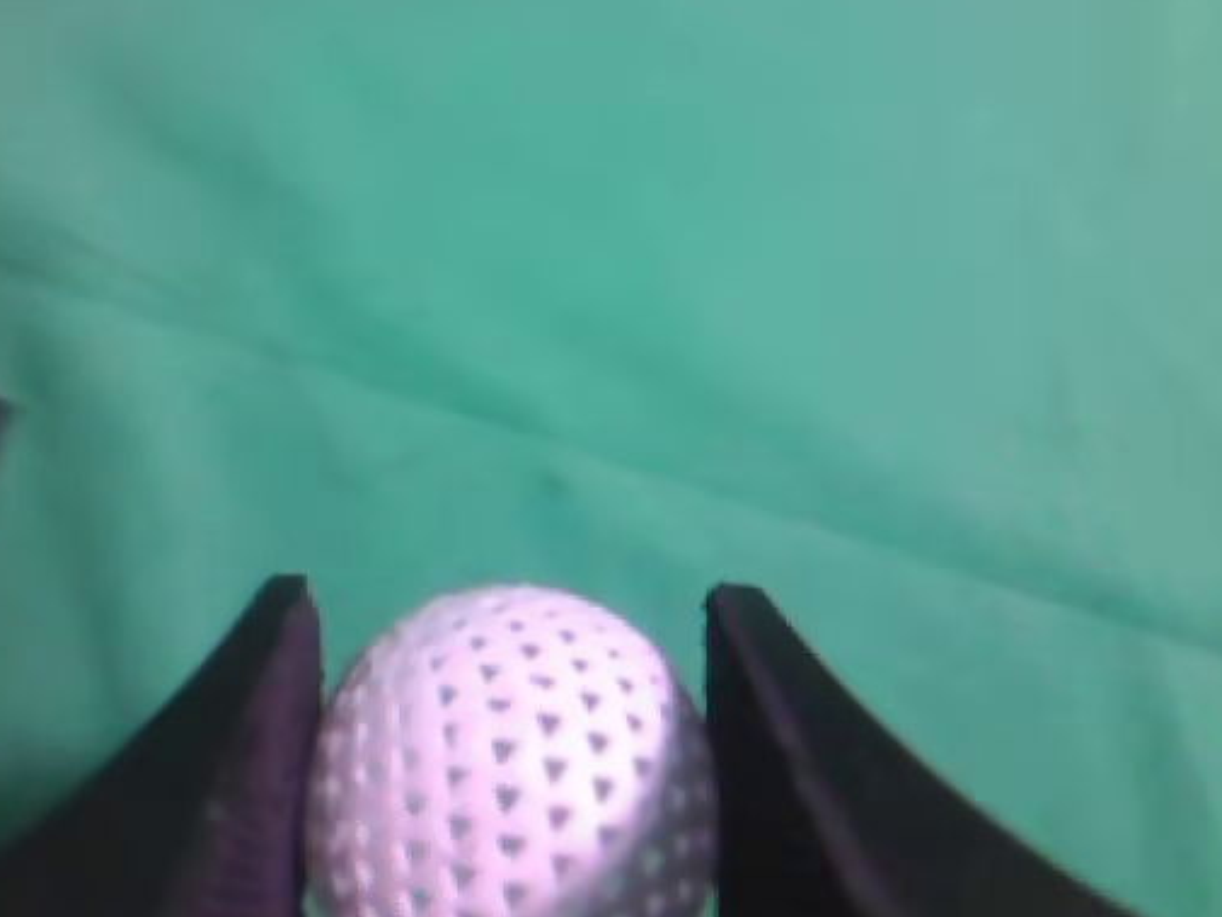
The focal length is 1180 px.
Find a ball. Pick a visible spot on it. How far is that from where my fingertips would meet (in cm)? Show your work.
Where the fingertips would meet: at (504, 580), depth ≈ 12.1 cm
Ball: at (511, 775), depth ≈ 9.8 cm
Forward = object depth - fingertip depth = 9.8 - 12.1 = -2.3 cm
Right of the fingertips ≈ 0.1 cm
Down from the fingertips ≈ 1.1 cm
Straight-line distance = sqrt(forward^2 + right^2 + down^2) = sqrt((-2.3)^2 + 0.1^2 + 1.1^2) = 2.6 cm
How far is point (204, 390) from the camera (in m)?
0.245
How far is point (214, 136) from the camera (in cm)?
24.9
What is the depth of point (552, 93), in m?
0.253
